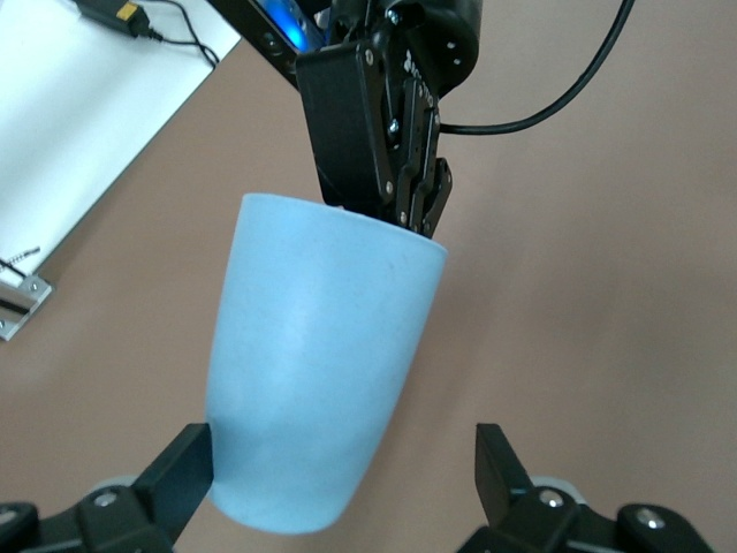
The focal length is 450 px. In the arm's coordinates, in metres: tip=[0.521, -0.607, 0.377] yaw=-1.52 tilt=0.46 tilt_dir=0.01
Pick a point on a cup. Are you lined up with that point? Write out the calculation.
Cup: pixel (328, 288)
Where the gripper would land: (344, 450)
Gap right in the image ≈ -0.004 m
Gap up in the image ≈ 0.049 m
Image right, in the arm's axes = (cos(yaw), sin(yaw)) = (cos(-1.52), sin(-1.52)) = (0.051, -0.999)
Image up, in the arm's axes = (-sin(yaw), cos(yaw)) = (0.999, 0.051)
Move = gap right * image right + gap up * image up = -0.004 * (0.051, -0.999) + 0.049 * (0.999, 0.051) = (0.049, 0.006) m
Target = tip + move = (0.521, -0.607) + (0.049, 0.006) = (0.570, -0.601) m
Distance to move = sqrt(0.049^2 + 0.006^2) = 0.049 m
Lined up (within 0.02 m)? 0.049 >= 0.02, so no
